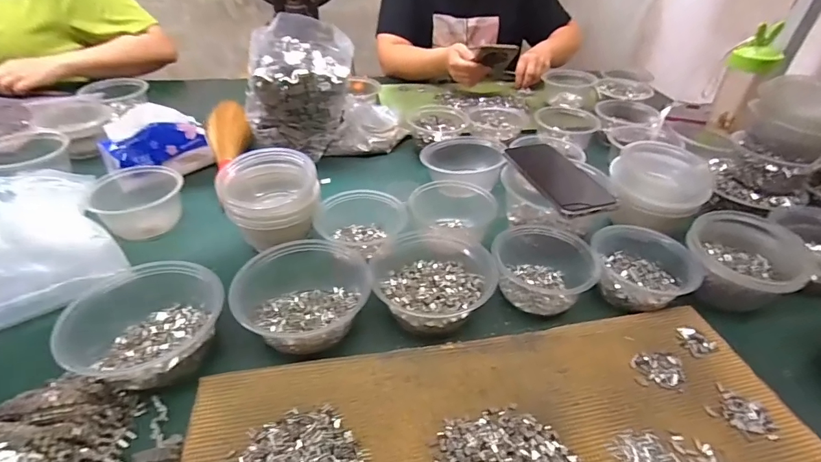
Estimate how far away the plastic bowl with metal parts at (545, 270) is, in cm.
49.1
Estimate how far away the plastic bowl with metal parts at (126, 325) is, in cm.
41.2
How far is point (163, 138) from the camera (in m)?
0.633
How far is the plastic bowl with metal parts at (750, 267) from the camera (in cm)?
49.9
